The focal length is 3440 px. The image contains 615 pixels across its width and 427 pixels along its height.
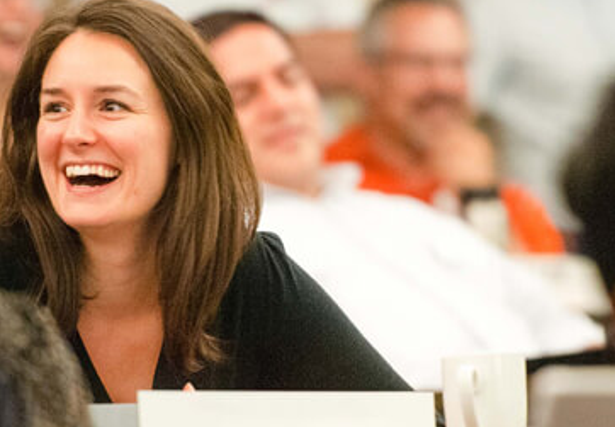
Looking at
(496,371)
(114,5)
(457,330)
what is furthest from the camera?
(457,330)

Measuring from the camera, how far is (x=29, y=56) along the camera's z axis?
515 centimetres

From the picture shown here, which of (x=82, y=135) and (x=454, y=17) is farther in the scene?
(x=454, y=17)

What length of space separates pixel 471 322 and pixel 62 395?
13.1 feet

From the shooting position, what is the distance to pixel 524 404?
14.2ft

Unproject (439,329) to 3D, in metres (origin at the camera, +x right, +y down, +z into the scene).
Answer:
(0.27, 0.24, 7.12)

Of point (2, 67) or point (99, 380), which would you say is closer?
point (99, 380)

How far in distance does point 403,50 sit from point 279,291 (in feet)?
13.0

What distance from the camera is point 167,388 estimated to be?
4984mm

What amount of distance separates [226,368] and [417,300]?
7.33 ft

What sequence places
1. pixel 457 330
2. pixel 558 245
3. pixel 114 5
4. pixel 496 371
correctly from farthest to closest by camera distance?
1. pixel 558 245
2. pixel 457 330
3. pixel 114 5
4. pixel 496 371

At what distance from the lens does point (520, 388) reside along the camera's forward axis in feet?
14.2

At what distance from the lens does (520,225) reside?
885cm

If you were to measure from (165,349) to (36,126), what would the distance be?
418 mm

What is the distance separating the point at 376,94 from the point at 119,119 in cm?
403

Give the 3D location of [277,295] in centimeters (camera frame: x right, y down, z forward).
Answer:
(-4, 12, 513)

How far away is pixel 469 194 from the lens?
8.70 metres

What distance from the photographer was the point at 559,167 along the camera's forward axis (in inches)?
90.0

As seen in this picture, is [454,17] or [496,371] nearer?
[496,371]

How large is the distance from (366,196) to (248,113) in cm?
71

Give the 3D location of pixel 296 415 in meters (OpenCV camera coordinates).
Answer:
(-0.01, 0.23, 3.83)

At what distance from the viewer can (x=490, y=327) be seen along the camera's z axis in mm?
7335

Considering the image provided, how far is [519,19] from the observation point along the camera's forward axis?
1043cm
